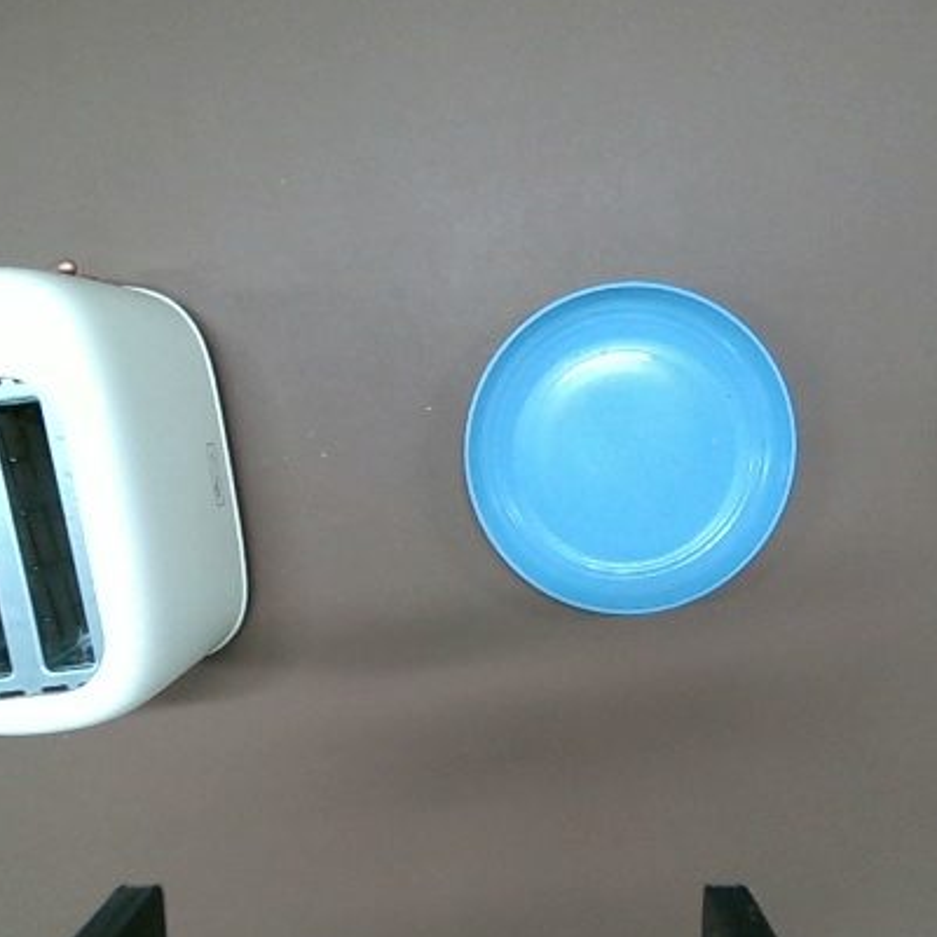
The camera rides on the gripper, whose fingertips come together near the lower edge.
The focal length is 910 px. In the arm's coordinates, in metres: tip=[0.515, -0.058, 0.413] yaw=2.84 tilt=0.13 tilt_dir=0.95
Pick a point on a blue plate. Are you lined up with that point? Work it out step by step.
Blue plate: at (631, 422)
Going straight down, the gripper lands at: (505, 520)
Gap right in the image ≈ 0.078 m
Gap up in the image ≈ 0.058 m
Image right, in the arm's axes = (cos(yaw), sin(yaw)) = (cos(2.84), sin(2.84)) = (-0.955, 0.297)
Image up, in the arm's axes = (-sin(yaw), cos(yaw)) = (-0.297, -0.955)
Move = gap right · image right + gap up · image up = 0.078 · (-0.955, 0.297) + 0.058 · (-0.297, -0.955) = (-0.092, -0.032) m
Target = tip + move = (0.515, -0.058) + (-0.092, -0.032) = (0.423, -0.090) m
Distance to move = √((-0.092)² + (-0.032)²) = 0.097 m
Lined up (within 0.02 m)? 0.097 ≥ 0.02, so no
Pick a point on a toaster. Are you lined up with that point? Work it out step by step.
Toaster: at (43, 462)
Going straight down, the gripper lands at: (505, 520)
Gap right in the image ≈ -0.219 m
Gap up in the image ≈ 0.052 m
Image right, in the arm's axes = (cos(yaw), sin(yaw)) = (cos(2.84), sin(2.84)) = (-0.955, 0.297)
Image up, in the arm's axes = (-sin(yaw), cos(yaw)) = (-0.297, -0.955)
Move = gap right · image right + gap up · image up = -0.219 · (-0.955, 0.297) + 0.052 · (-0.297, -0.955) = (0.194, -0.115) m
Target = tip + move = (0.515, -0.058) + (0.194, -0.115) = (0.709, -0.173) m
Distance to move = √(0.194² + (-0.115)²) = 0.226 m
Lined up (within 0.02 m)? 0.226 ≥ 0.02, so no
